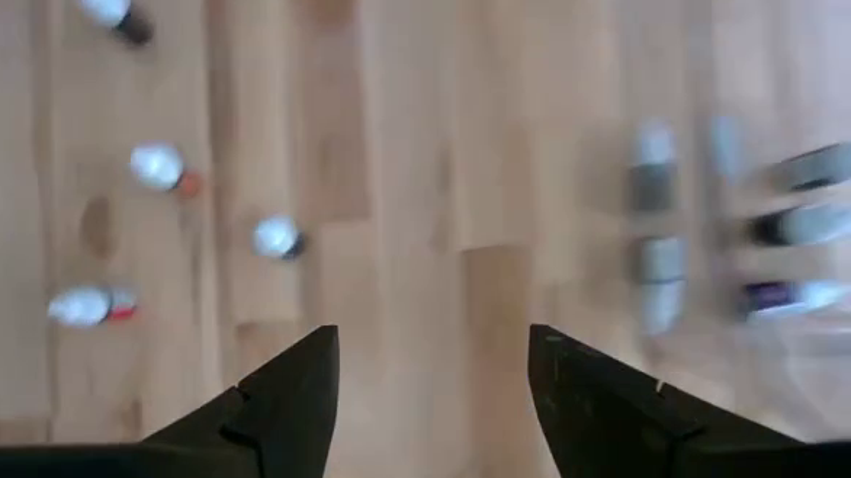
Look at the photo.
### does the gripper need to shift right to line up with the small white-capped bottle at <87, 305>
No.

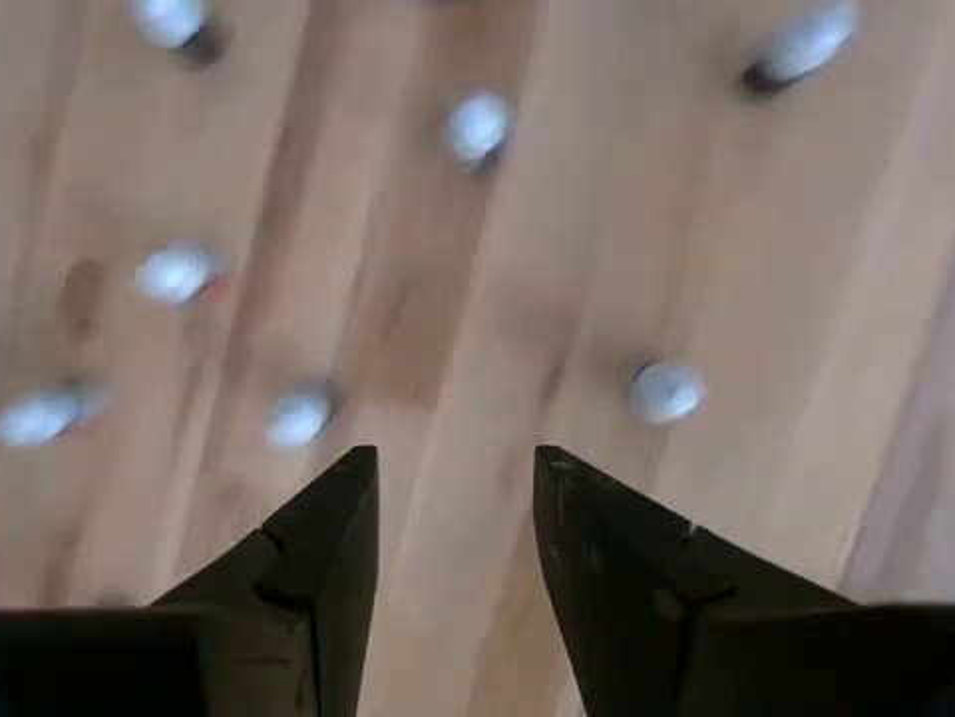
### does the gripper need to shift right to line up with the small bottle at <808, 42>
Yes.

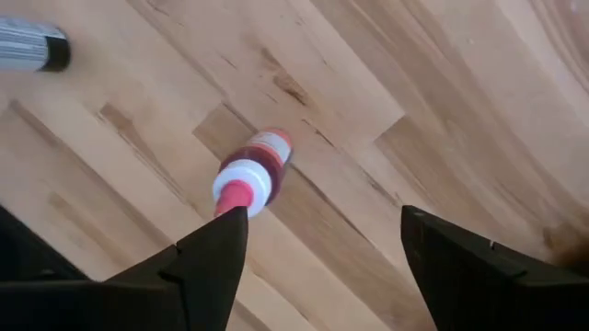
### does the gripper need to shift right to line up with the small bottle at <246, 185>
No.

